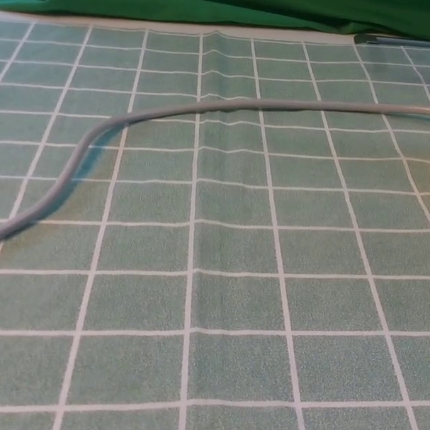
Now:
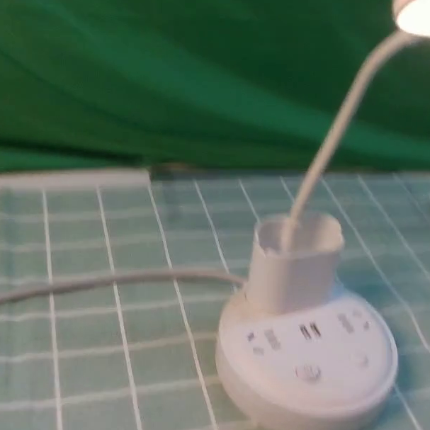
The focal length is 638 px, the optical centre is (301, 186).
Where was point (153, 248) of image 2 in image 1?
[360, 91]
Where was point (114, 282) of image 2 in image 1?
[321, 109]
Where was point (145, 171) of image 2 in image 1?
[350, 36]
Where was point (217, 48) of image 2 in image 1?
out of view
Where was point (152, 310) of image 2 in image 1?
[361, 135]
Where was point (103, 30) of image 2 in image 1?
out of view
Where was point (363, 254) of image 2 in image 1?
out of view
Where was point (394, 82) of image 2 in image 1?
out of view
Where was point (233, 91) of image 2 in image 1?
out of view
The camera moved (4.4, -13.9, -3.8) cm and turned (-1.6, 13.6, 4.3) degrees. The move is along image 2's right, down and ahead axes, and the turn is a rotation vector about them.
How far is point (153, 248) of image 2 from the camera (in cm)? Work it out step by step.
In image 1: (360, 91)
Lens distortion: small
With the camera's turn undone = (360, 91) rotated by (1.6, -13.6, -4.3) degrees = (200, 73)
Shift in y = 73 - 248 = -175 px
Pixels from centre = 73 - 186 = -113 px
Depth = (focal length * move down - pixels from centre * move ahead) / shift = (638 * (-13.9) - (-113) * (-3.8)) / (-175) = (-8868.2 - 429.4) / (-175) = -9297.6 / (-175) = 53.1 cm
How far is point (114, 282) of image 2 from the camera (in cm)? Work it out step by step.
In image 1: (321, 109)
Lens distortion: small
With the camera's turn undone = (321, 109) rotated by (1.6, -13.6, -4.3) degrees = (161, 93)
Shift in y = 93 - 282 = -189 px
Pixels from centre = 93 - 186 = -93 px
Depth = (focal length * move down - pixels from centre * move ahead) / shift = (638 * (-13.9) - (-93) * (-3.8)) / (-189) = (-8868.2 - 353.4) / (-189) = -9221.6 / (-189) = 48.8 cm
